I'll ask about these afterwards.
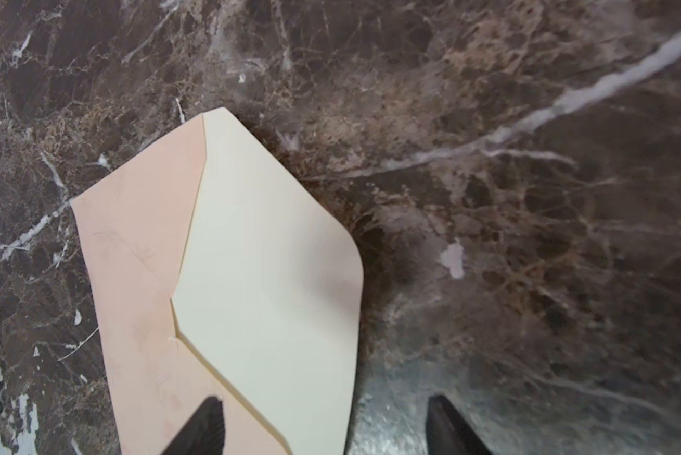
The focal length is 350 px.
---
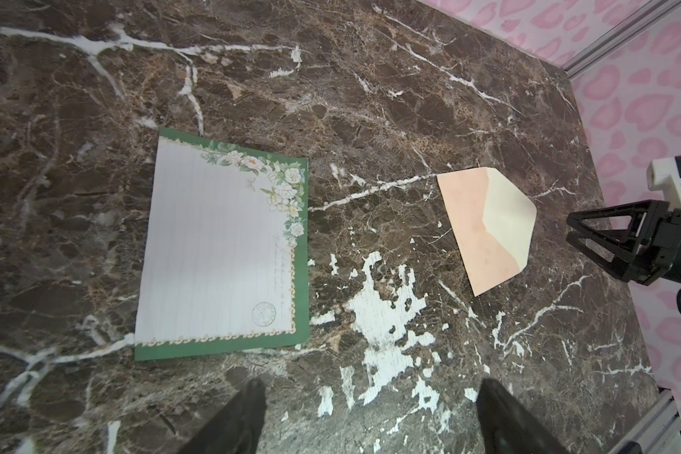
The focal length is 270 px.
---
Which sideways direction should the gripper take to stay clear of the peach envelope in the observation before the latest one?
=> right
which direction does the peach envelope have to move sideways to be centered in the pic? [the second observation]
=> left
